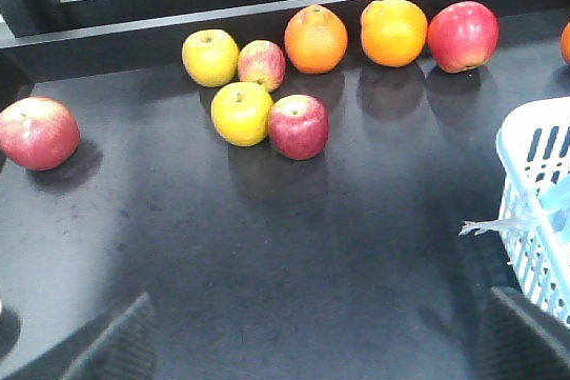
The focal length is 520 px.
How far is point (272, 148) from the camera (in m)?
0.670
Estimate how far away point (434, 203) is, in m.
0.594
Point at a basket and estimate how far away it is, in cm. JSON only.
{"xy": [558, 274], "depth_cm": 37.3}
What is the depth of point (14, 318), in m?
0.542
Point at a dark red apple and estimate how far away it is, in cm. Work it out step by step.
Position in the image: (297, 117)
Edges: (298, 95), (298, 159)
Size in the image = 159 − 95 = 64 px
True size ≈ 7.7 cm
Distance from the camera = focal length × true size ÷ size in the image = 520 × 7.7 ÷ 64 = 62.6 cm
